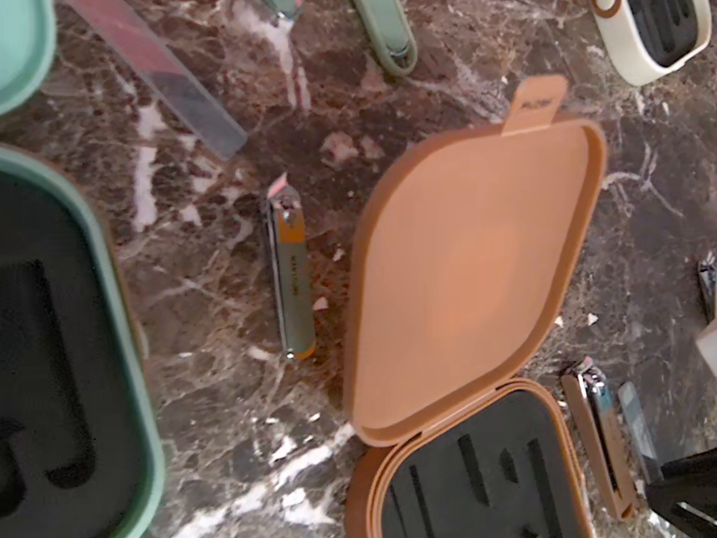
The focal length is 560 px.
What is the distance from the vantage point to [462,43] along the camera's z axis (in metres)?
0.278

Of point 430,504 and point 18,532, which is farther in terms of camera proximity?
point 430,504

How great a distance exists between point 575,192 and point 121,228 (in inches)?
5.98

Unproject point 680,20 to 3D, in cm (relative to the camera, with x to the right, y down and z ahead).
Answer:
(21.7, -15.6, 36.5)

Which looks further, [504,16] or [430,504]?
[504,16]

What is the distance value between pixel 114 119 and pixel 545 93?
0.133 m

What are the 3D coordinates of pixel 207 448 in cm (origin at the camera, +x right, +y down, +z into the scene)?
(-4.8, 5.6, 19.2)

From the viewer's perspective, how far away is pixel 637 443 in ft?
0.978

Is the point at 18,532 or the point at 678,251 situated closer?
the point at 18,532

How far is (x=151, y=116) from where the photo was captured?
0.671 ft

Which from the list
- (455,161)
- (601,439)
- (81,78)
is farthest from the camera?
(601,439)

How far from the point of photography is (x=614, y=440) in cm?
27.1

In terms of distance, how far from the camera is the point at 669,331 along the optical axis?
330 millimetres

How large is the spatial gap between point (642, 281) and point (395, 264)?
23.1 cm

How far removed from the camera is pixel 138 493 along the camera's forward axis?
167 millimetres

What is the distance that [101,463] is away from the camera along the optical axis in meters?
0.166

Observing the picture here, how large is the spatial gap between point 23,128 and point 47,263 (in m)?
0.041

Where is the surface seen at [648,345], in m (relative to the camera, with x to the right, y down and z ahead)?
(0.178, 0.043, 0.316)

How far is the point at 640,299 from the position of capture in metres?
0.319

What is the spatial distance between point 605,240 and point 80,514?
274 mm

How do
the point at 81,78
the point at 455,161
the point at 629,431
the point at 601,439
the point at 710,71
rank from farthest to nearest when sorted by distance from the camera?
the point at 710,71
the point at 629,431
the point at 601,439
the point at 81,78
the point at 455,161

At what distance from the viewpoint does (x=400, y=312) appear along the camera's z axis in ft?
0.567

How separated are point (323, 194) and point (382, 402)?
8.2 cm
